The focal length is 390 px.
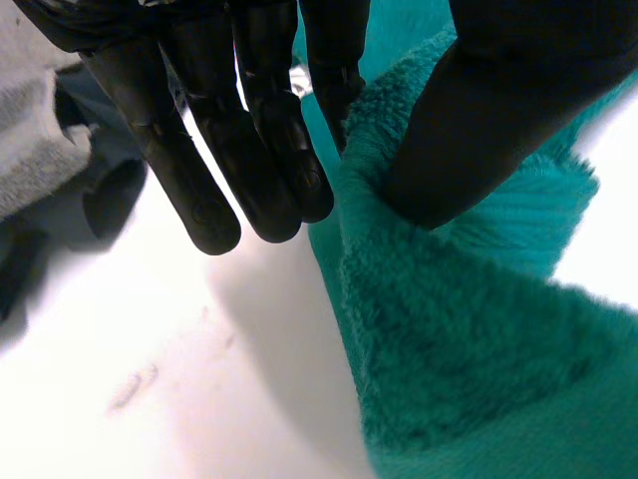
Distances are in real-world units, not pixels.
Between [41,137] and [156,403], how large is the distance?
152 millimetres

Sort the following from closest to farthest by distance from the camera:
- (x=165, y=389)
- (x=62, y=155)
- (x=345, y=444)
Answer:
(x=345, y=444) < (x=165, y=389) < (x=62, y=155)

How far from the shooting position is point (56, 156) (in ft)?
0.681

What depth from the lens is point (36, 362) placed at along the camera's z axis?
0.210m

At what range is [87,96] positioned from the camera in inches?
11.86

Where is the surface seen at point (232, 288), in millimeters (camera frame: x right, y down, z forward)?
(-41, 22, 185)

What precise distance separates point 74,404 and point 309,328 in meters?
0.120

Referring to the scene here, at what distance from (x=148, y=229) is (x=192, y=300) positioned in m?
0.079

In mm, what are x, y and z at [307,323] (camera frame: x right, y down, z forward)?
(-5, 33, 162)

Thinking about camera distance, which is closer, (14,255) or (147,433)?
(147,433)

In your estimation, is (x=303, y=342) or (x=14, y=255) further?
(x=14, y=255)

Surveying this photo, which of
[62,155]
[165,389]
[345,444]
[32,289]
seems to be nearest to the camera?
[345,444]

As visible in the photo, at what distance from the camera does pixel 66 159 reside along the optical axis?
0.210 m

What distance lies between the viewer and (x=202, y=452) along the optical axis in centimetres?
14.5

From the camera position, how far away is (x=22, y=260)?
0.258 m

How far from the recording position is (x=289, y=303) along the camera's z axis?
17.0 centimetres

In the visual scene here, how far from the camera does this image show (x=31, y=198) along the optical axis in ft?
0.709

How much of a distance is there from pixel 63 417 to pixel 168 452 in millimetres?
68

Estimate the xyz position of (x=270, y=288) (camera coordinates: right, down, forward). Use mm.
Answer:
(-22, 21, 178)

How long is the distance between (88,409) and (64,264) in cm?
11.4

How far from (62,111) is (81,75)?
82 mm

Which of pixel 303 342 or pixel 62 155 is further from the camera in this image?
pixel 62 155

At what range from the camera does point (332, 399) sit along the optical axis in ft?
0.465
